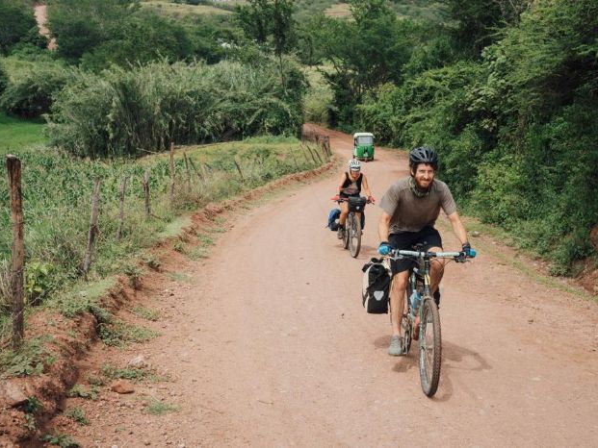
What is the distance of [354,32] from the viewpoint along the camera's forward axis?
163ft

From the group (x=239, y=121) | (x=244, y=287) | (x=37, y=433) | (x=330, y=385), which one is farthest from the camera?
(x=239, y=121)

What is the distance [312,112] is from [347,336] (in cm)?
5416

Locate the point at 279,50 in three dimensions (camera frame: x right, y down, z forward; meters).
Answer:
(-1.58, -14.26, 45.20)

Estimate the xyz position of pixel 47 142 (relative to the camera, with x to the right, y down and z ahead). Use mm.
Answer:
(-17850, -5779, 39267)

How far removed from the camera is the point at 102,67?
186ft

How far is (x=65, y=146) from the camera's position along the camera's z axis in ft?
122

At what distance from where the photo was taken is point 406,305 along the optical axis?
6416mm

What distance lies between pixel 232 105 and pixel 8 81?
31.1 m

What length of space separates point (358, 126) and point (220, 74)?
15618 mm

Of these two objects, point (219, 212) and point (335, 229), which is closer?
point (335, 229)

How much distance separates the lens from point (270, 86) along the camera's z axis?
4336 cm

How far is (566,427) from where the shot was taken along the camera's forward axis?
4.90 m

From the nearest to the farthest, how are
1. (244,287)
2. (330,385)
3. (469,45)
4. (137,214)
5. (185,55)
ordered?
1. (330,385)
2. (244,287)
3. (137,214)
4. (469,45)
5. (185,55)

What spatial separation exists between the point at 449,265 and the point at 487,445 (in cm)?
677

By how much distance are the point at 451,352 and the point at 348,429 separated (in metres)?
2.17

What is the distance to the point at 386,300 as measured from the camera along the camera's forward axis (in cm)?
604

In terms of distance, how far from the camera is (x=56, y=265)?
307 inches

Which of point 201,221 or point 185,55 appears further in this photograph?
point 185,55

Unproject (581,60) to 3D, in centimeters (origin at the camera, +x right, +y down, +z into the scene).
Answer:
(588, -342, 1143)

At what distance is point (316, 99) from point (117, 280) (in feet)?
181

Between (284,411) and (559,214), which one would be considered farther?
(559,214)

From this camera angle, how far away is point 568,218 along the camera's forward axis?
1149cm
